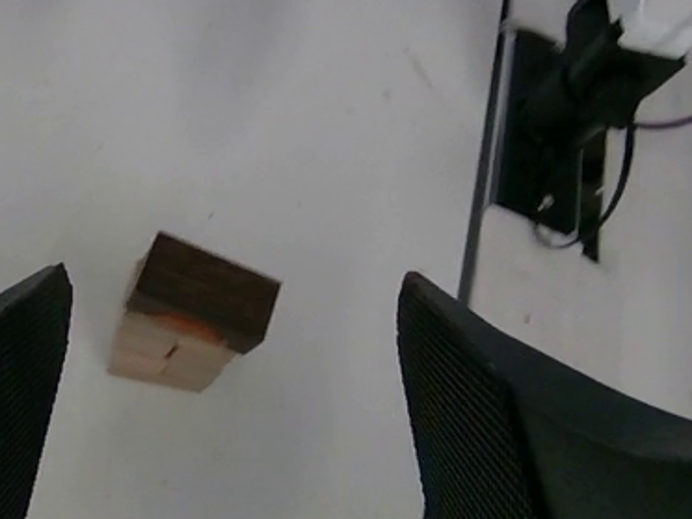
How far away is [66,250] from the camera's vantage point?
0.454 m

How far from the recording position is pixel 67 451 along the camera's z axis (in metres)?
0.417

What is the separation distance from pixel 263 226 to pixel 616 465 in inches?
18.37

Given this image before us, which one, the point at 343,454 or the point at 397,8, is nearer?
the point at 343,454

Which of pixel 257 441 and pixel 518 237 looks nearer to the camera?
pixel 257 441

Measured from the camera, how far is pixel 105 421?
431 mm

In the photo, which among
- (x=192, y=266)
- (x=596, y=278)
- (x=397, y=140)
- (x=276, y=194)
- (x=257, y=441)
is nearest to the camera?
(x=192, y=266)

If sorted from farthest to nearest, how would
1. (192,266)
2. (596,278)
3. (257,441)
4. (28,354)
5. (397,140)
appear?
1. (596,278)
2. (397,140)
3. (257,441)
4. (192,266)
5. (28,354)

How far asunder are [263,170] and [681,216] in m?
0.404

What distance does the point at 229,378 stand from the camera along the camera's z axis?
1.549ft

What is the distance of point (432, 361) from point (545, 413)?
0.123 feet

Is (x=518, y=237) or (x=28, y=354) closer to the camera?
(x=28, y=354)

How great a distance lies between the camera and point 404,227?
1.866ft

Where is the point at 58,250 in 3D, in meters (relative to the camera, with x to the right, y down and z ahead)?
(-0.185, -0.006, 0.451)

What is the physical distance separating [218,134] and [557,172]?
293 mm

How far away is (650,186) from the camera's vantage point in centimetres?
70.0

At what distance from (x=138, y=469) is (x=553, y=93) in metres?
0.425

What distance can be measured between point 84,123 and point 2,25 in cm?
9.7

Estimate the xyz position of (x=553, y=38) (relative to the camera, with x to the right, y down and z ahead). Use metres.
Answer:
(0.196, -0.211, 0.703)

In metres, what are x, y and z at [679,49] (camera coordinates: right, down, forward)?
(0.229, -0.146, 0.519)

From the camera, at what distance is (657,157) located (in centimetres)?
71.8

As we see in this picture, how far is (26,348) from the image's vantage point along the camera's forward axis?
119 mm

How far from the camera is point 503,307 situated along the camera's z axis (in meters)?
0.576
